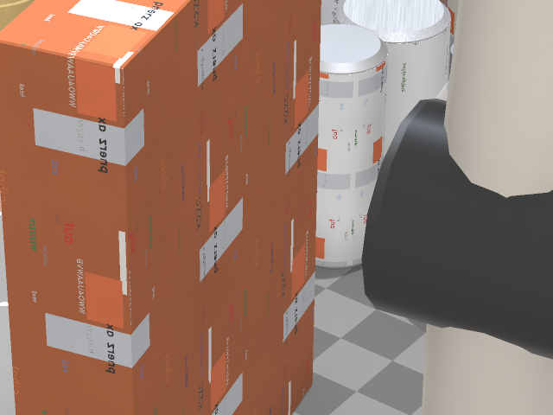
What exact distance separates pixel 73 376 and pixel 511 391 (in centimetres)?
18.6

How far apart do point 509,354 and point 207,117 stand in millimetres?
162

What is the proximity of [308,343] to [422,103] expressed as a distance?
23.5 cm

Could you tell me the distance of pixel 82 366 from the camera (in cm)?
91.8

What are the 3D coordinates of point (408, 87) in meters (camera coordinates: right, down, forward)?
(0.075, -0.068, 1.243)

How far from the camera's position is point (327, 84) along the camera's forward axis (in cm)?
117.6

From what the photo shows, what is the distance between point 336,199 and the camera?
1.214 m

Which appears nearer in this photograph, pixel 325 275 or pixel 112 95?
pixel 112 95

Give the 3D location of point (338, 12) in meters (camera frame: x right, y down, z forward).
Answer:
(0.035, -0.112, 1.254)

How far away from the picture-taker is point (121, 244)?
2.871ft

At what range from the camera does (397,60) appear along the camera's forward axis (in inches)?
48.54

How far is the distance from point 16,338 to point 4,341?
14.2 centimetres

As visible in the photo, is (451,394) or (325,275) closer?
(451,394)

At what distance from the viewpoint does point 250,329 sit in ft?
3.406

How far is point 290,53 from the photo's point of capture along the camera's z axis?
39.63 inches

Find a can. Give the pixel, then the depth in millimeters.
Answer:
[348, 140], 1194 millimeters

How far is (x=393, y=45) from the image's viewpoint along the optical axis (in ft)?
4.028
